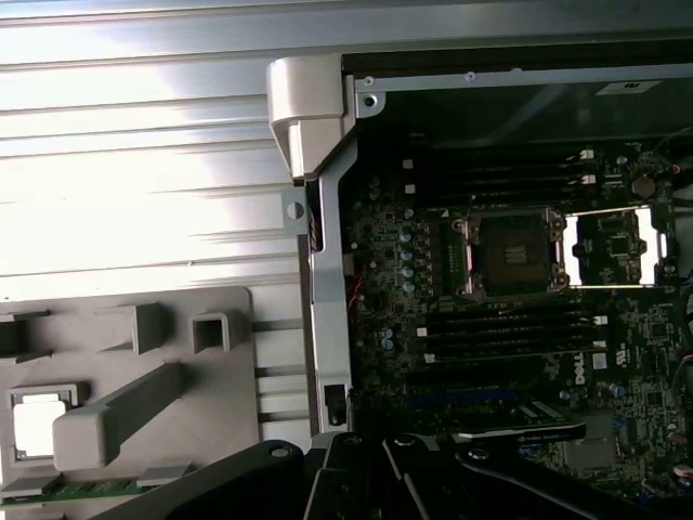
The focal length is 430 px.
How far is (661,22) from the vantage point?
376 millimetres

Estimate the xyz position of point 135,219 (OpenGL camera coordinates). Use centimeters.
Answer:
(-18.2, 4.2, -37.2)

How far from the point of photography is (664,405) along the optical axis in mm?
364

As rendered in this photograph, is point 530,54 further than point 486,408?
No

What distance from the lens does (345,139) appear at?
21.4 cm

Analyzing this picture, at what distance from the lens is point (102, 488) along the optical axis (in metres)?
0.352

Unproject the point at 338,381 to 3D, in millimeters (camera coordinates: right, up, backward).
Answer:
(-3, -55, -206)

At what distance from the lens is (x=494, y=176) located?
36.0cm

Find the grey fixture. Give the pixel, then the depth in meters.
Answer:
(162,336), 0.368 meters

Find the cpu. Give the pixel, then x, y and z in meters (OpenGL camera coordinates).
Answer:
(38,421), at (-0.251, -0.126, -0.348)

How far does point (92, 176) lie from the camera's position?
0.371 metres

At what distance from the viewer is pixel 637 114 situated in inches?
11.91

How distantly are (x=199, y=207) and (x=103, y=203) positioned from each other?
0.084 meters

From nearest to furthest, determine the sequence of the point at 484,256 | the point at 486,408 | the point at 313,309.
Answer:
the point at 313,309, the point at 486,408, the point at 484,256

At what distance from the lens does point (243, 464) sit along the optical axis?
0.332ft

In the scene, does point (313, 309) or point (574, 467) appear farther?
point (574, 467)

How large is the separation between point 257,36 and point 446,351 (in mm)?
316

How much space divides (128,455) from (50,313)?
0.457 feet

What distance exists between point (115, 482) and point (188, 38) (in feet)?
1.267
